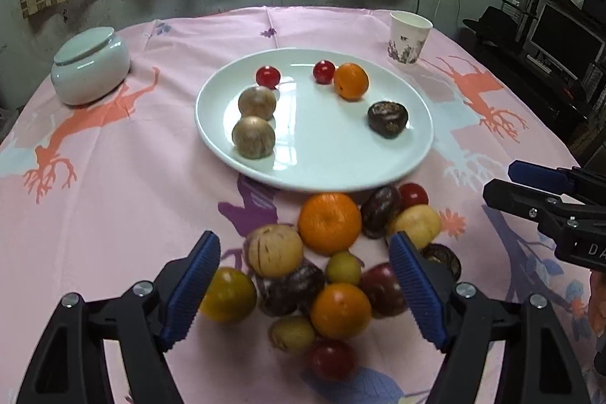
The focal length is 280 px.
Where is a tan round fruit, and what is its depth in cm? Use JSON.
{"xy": [272, 248], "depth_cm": 16.7}
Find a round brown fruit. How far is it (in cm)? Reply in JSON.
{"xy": [379, 284], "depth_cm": 16.1}
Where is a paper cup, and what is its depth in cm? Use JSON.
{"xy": [409, 29], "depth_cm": 36.6}
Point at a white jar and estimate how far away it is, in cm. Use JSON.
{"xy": [93, 62], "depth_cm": 28.1}
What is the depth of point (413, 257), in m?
0.095
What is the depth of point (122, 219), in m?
0.202
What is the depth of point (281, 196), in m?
0.237
